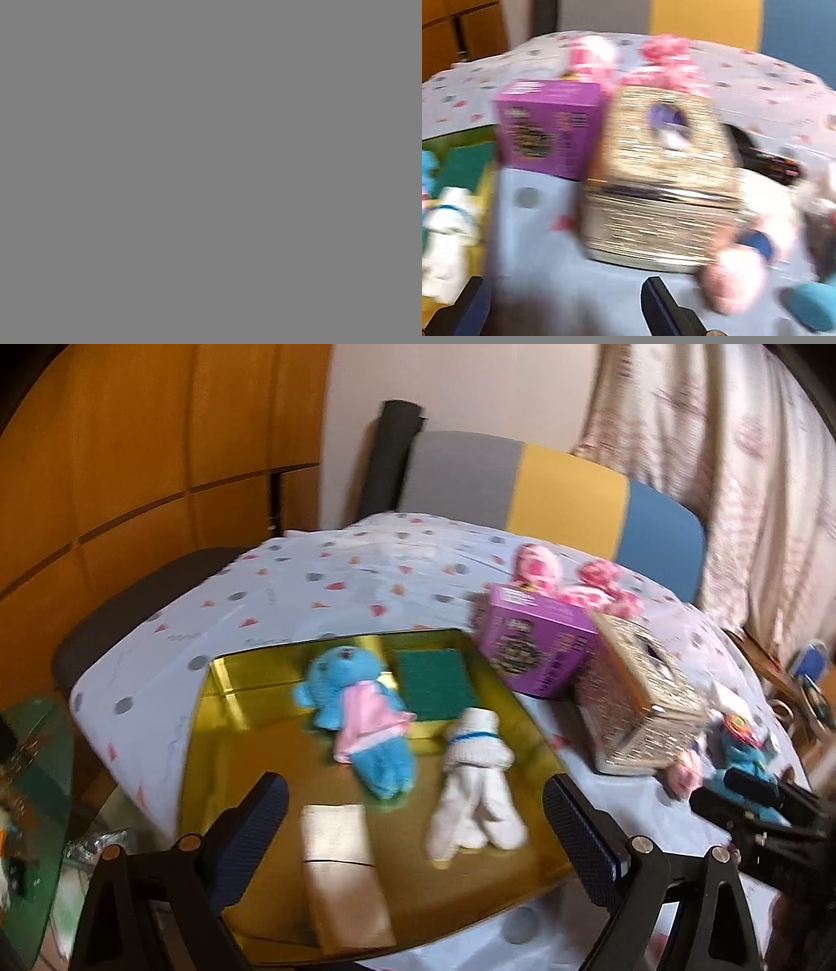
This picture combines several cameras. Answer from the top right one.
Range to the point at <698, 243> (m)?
0.215 m
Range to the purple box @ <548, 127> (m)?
0.292 m
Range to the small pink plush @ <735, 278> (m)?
0.206 m
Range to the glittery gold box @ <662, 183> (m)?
0.191 m
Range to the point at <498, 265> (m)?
0.234 m
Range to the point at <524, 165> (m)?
0.335 m
